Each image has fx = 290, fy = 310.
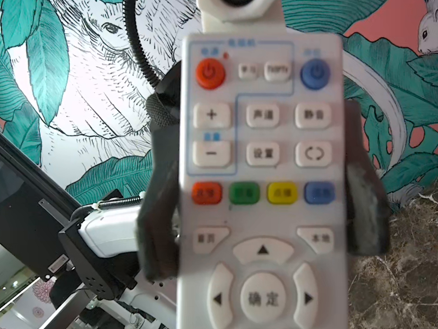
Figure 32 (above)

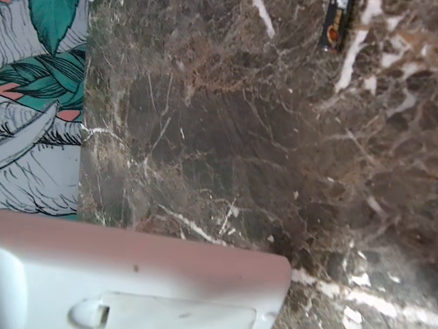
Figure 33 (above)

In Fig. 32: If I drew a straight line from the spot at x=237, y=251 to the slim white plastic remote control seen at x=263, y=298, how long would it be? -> Around 13 mm.
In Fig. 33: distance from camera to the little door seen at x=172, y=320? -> 113 mm.
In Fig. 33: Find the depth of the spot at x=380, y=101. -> 117 mm, roughly.
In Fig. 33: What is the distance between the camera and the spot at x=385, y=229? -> About 113 mm from the camera.
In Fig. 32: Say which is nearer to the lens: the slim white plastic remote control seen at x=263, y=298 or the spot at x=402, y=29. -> It's the slim white plastic remote control seen at x=263, y=298.
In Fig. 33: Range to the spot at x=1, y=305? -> Its depth is about 104 mm.
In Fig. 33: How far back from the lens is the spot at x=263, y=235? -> Estimated at 172 mm.
